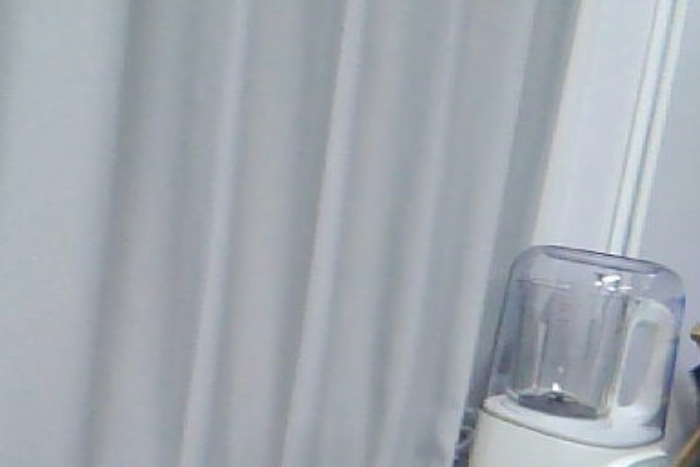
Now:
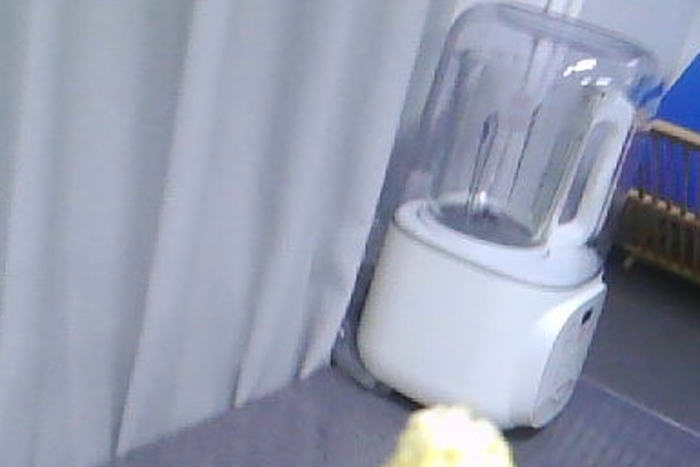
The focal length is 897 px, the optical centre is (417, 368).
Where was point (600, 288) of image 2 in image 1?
[660, 453]
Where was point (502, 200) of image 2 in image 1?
[570, 389]
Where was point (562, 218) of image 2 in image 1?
[622, 401]
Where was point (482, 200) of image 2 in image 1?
[555, 391]
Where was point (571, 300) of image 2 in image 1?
[628, 457]
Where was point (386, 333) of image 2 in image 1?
out of view
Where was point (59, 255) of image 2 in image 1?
[226, 408]
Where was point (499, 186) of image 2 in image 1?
[565, 376]
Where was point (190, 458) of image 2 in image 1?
out of view
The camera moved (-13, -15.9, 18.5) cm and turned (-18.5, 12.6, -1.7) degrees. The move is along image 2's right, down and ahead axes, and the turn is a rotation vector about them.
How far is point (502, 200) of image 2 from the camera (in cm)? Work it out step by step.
Match in image 1: (570, 389)
Lens distortion: small
Corrected for the turn = (570, 389) rotated by (18.5, -12.6, 1.7) degrees = (376, 93)
Disparity in x = 376 − 502 = -126 px
Pixels from centre = 376 − 417 = -41 px
Depth = (focal length × move right − pixels from centre × move ahead) / disparity = (897 × (-13) − (-41) × 18.5) / (-126) = (-11661 − (-758.5)) / (-126) = -10902.5 / (-126) = 86.5 cm
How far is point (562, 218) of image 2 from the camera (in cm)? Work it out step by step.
Match in image 1: (622, 401)
Lens distortion: small
Corrected for the turn = (622, 401) rotated by (18.5, -12.6, 1.7) degrees = (427, 109)
Disparity in x = 427 − 562 = -135 px
Pixels from centre = 427 − 417 = 10 px
Depth = (focal length × move right − pixels from centre × move ahead) / disparity = (897 × (-13) − 10 × 18.5) / (-135) = (-11661 − 185) / (-135) = -11846 / (-135) = 87.7 cm
